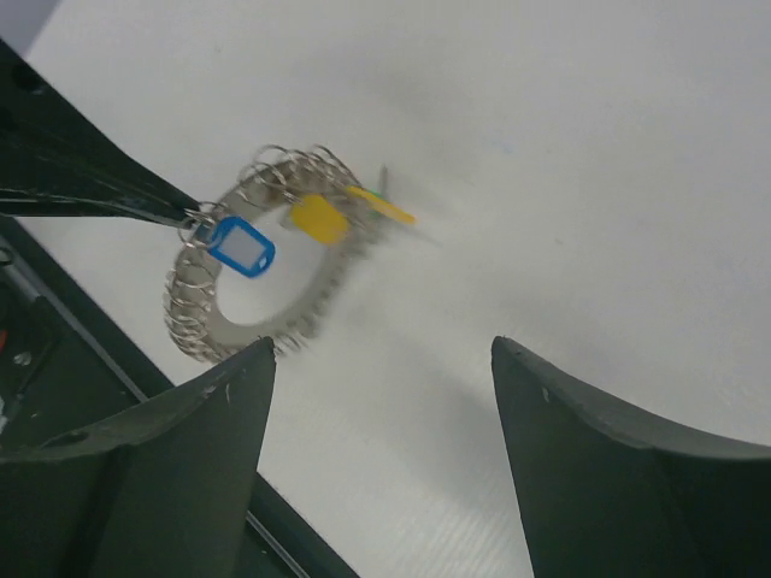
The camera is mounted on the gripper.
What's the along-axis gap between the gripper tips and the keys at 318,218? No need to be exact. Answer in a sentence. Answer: The forward offset of the keys at 318,218 from the gripper's fingertips along the approach axis is 121 mm.
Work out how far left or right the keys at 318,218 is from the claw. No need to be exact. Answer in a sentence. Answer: Centering the tool tip on the keys at 318,218 calls for a sideways translation of 37 mm to the left.
